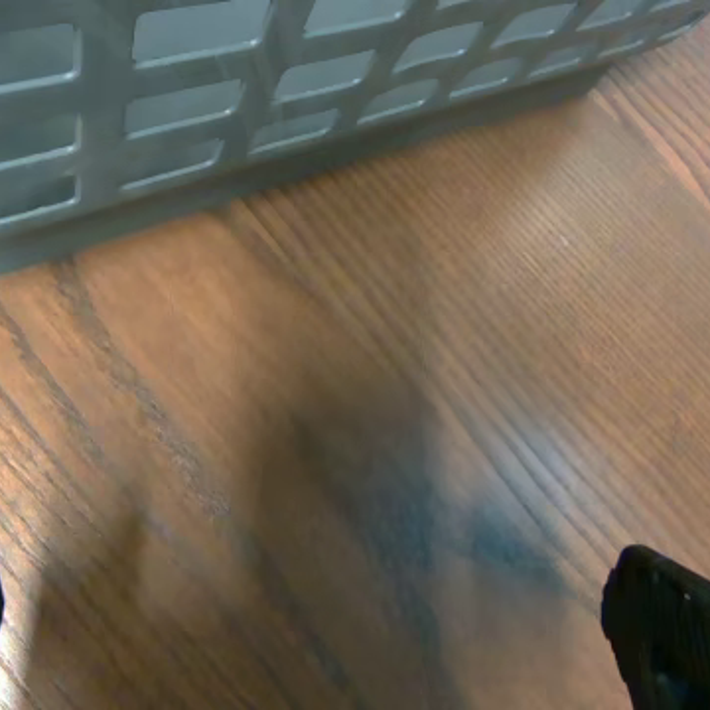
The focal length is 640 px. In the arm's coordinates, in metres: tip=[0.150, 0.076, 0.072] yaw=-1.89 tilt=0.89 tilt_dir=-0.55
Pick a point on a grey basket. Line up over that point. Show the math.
Grey basket: at (253, 99)
Spot straight below the gripper: (205, 600)
Error right in the picture ≈ -0.006 m (measured in the arm's xy plane; from this camera angle, the point appears right of the landing spot)
Error up in the picture ≈ 0.108 m
Picture right, in the arm's axes = (cos(yaw), sin(yaw)) = (cos(-1.89), sin(-1.89)) = (-0.314, -0.949)
Picture up, in the arm's axes = (-sin(yaw), cos(yaw)) = (0.949, -0.314)
Move = error right * picture right + error up * picture up = -0.006 * (-0.314, -0.949) + 0.108 * (0.949, -0.314) = (0.104, -0.028) m
Goal = tip + move = (0.150, 0.076) + (0.104, -0.028) = (0.254, 0.048) m
Distance to move = sqrt(0.104^2 + (-0.028)^2) = 0.108 m
Already lined up (within 0.02 m)? 0.108 >= 0.02, so no
